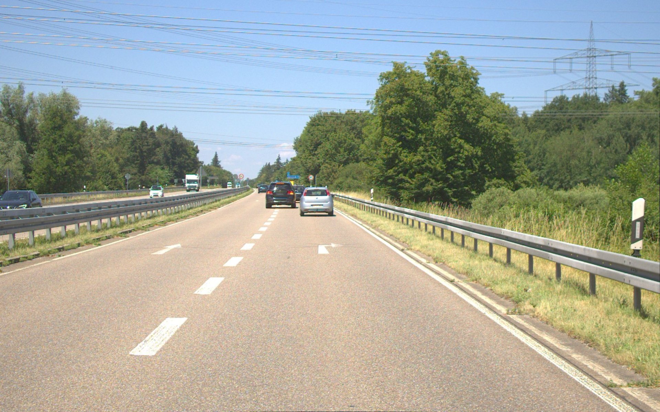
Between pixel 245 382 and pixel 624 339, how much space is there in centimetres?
393

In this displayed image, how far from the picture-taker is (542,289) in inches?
619

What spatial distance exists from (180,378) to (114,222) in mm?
30788

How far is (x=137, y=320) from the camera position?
13.4m

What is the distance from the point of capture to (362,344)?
11.4 meters

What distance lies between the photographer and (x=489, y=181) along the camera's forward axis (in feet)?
259

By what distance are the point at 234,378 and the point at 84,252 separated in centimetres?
1814

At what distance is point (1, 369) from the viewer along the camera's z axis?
31.8 ft

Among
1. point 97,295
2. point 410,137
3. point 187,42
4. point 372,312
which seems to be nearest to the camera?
point 372,312

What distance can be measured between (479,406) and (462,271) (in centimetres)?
1281

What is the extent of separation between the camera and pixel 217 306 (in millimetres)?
14920

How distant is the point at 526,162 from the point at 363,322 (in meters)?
68.3

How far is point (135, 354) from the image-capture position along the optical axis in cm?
1061

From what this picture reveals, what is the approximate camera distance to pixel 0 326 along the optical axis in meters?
12.7

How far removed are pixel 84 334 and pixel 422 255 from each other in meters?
14.3

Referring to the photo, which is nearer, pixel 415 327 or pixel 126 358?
pixel 126 358

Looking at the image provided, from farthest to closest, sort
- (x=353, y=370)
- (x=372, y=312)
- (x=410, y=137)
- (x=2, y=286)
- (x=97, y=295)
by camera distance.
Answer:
(x=410, y=137)
(x=2, y=286)
(x=97, y=295)
(x=372, y=312)
(x=353, y=370)

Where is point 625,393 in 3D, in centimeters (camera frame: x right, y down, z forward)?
(220, 141, 870)

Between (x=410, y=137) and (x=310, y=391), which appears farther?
(x=410, y=137)

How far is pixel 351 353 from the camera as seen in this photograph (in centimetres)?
1083

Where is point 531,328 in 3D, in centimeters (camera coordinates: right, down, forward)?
(220, 136, 1268)

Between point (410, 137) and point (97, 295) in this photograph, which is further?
point (410, 137)

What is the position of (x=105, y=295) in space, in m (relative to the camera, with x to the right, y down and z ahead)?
(-3.08, 1.29, 16.36)
